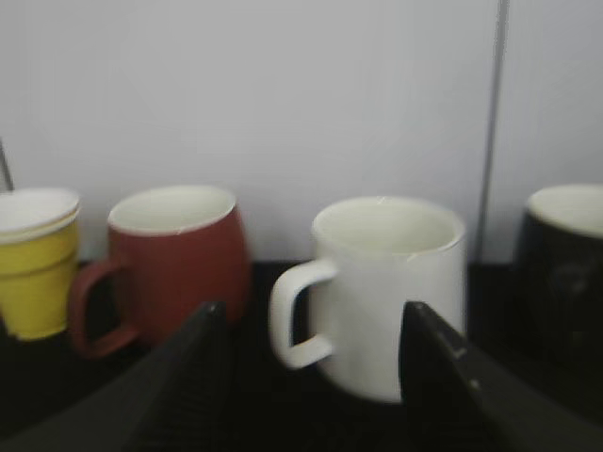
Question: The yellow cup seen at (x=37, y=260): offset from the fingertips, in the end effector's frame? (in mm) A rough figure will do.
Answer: It's 166 mm left, 56 mm down and 157 mm forward in the gripper's frame.

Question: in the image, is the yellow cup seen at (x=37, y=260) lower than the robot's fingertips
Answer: No.

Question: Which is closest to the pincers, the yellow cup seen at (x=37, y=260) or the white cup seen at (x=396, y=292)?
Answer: Looks like the white cup.

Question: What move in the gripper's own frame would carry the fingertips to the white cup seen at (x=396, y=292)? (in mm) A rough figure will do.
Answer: Using the gripper's own axes, the move from the fingertips to the white cup seen at (x=396, y=292) is 41 mm right, 38 mm down and 91 mm forward.

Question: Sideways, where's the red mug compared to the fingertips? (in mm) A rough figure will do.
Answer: Something like 76 mm left.

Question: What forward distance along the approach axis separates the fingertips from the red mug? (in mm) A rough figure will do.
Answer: That'd be 137 mm.

